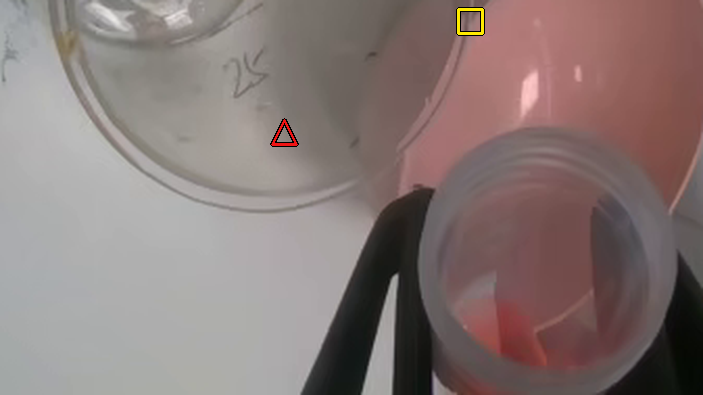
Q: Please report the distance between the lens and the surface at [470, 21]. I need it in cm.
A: Roughly 18.8 cm.
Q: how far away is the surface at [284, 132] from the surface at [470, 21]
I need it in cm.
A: Best guess: 9.3 cm.
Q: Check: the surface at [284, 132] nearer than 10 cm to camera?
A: no
